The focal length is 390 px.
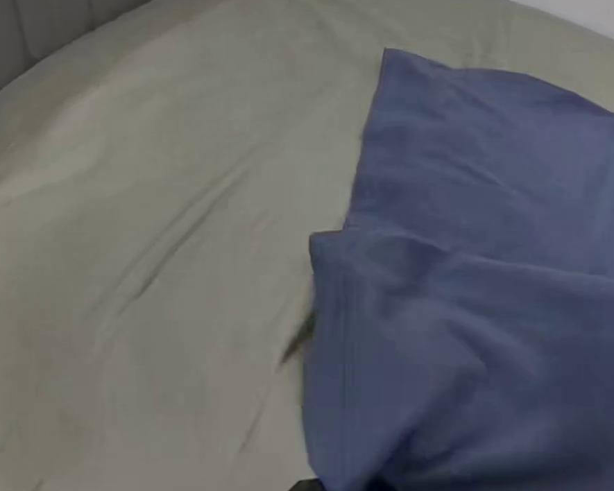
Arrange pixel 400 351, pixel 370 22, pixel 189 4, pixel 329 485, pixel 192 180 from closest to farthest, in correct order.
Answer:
1. pixel 329 485
2. pixel 400 351
3. pixel 192 180
4. pixel 370 22
5. pixel 189 4

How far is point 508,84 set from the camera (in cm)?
31.5

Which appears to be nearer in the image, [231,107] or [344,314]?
[344,314]

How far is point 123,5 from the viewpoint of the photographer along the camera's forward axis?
0.59 m

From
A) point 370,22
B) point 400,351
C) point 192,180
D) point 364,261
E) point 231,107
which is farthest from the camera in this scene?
point 370,22

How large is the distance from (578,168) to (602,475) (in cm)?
20.6

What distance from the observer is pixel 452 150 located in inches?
9.11

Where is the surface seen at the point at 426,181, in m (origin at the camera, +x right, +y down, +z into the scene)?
(0.064, -0.036, 0.207)

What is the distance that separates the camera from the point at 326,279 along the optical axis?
15.6 cm

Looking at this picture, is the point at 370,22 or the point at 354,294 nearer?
the point at 354,294

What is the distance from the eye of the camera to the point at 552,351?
5.06 inches

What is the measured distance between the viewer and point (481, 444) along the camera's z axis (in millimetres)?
108

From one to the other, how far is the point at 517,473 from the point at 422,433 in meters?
0.04

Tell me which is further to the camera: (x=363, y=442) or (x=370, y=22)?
(x=370, y=22)

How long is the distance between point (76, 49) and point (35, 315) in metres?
0.48

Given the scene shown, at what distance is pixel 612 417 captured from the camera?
0.354ft

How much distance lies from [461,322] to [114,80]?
1.197 feet

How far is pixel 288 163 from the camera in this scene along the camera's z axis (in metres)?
0.22

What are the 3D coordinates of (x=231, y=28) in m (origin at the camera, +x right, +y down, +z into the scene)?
(-0.092, -0.261, 0.428)

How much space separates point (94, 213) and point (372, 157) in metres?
0.16

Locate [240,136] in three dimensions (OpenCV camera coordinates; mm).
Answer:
(-42, -69, 241)

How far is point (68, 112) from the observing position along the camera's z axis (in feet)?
0.97

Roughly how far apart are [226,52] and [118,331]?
0.31 meters
